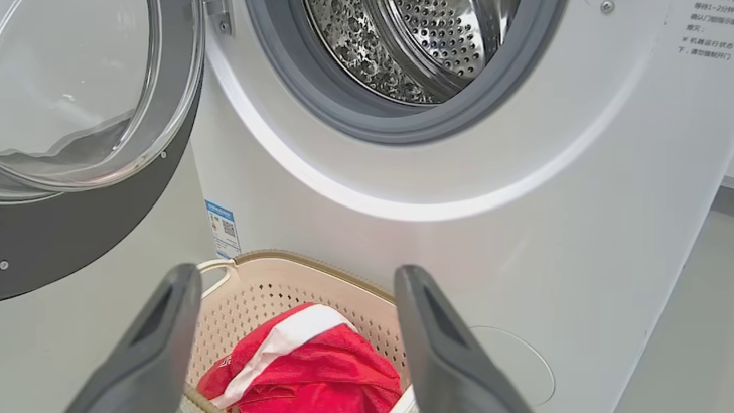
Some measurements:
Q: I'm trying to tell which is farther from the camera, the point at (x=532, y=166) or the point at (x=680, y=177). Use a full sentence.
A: Of the point at (x=532, y=166) and the point at (x=680, y=177), the one farther from the camera is the point at (x=532, y=166).
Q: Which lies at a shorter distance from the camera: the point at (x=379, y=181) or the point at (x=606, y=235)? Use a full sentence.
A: Checking the point at (x=379, y=181) against the point at (x=606, y=235), the one with less depth is the point at (x=606, y=235).
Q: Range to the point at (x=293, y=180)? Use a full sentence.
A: The camera is separated from the point at (x=293, y=180) by 0.578 m.
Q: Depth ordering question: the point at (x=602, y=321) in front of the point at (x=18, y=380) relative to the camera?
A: Yes
